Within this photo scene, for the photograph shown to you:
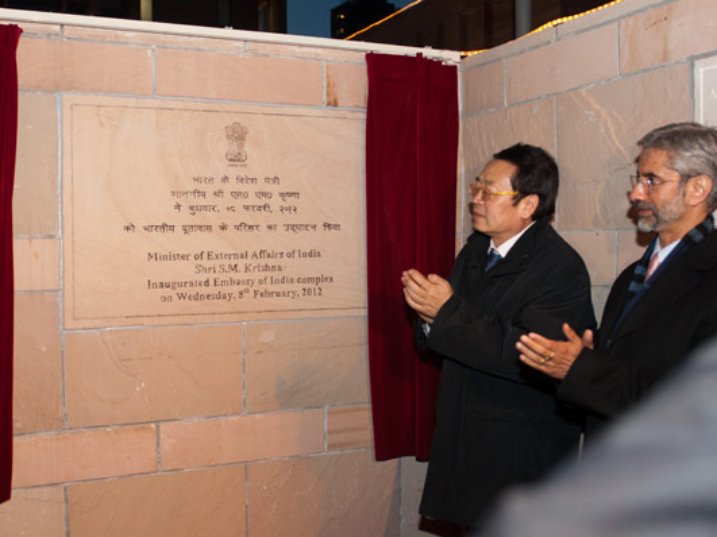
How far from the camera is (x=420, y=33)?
65.3ft

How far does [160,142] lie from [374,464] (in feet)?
5.52

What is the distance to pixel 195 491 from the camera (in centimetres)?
295

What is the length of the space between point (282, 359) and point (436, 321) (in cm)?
96

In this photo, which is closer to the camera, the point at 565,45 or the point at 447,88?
the point at 565,45

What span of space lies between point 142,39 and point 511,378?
192 cm

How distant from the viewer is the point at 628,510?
1.06 ft

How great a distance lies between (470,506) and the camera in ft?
7.88

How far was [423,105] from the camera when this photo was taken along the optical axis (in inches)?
127

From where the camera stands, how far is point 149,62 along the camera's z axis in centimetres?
288

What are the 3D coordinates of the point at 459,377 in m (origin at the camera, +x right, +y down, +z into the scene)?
(0.35, 0.37, 2.49)

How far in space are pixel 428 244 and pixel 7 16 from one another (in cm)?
189

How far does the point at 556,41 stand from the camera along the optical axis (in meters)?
2.80

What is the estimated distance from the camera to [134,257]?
9.37ft

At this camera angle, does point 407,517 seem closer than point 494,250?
No

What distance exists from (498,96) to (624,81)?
688mm

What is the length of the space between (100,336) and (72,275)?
258 millimetres

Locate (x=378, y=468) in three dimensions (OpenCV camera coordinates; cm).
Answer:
(9, 91, 328)

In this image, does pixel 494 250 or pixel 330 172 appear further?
pixel 330 172

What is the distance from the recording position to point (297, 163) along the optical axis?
3.10 m

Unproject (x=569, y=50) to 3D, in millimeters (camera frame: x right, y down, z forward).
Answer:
(795, -824, 2752)
